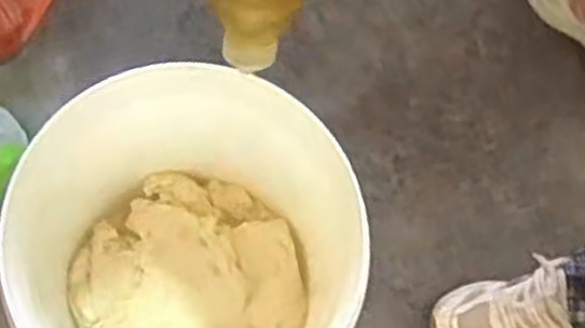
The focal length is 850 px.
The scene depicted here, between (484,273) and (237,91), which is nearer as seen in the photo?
(237,91)

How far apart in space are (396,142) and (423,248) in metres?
0.140

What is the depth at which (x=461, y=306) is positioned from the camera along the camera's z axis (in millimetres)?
1018

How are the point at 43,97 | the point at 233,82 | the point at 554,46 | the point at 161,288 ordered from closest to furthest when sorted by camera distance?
the point at 233,82 → the point at 161,288 → the point at 43,97 → the point at 554,46

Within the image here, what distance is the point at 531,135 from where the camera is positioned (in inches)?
45.62

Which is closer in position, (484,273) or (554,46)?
(484,273)

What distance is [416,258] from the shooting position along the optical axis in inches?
42.38

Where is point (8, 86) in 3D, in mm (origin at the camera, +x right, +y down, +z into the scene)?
(-370, -99, 1067)

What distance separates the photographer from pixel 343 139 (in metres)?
1.102

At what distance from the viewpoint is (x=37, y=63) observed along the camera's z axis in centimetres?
108.2

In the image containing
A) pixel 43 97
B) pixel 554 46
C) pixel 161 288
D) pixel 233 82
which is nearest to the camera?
pixel 233 82

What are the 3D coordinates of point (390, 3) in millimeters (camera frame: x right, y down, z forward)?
(134, -222, 1181)

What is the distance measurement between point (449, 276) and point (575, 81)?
338 mm

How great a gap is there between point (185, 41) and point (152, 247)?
0.319m

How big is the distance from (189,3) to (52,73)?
21.3cm

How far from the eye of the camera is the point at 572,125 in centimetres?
117.0

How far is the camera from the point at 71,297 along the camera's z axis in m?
0.935

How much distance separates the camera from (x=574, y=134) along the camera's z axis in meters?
1.165

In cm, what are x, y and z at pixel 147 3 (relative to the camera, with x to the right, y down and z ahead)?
(-19.9, -22.0, 113.7)

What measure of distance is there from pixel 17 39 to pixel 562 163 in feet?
2.349

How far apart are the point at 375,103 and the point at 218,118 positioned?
0.354 meters

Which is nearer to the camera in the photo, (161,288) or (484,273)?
(161,288)

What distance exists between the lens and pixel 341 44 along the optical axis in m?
1.141
